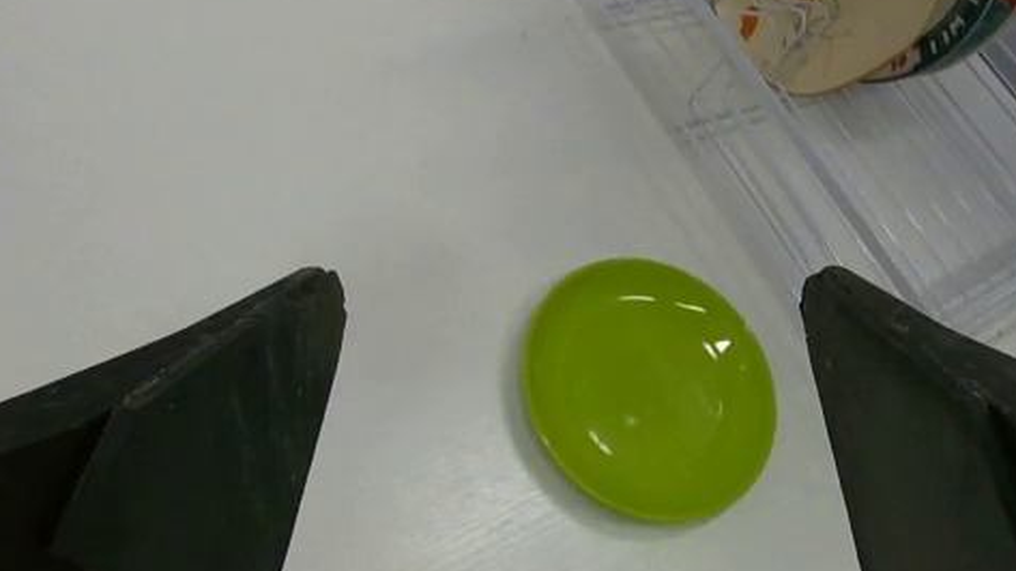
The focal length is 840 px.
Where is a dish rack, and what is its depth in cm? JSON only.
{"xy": [965, 183], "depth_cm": 68.9}
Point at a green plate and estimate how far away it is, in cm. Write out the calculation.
Pixel: (649, 393)
Edges: (552, 291), (749, 489)
Apparent size = √((749 - 552)² + (489 - 291)²) = 279 px
Real size ≈ 15.2 cm
Distance = focal length · real size / apparent size = 840 · 15.2 / 279 = 45.8 cm
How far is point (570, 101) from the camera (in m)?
0.58
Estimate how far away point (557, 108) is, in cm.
56.9
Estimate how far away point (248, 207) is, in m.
0.45
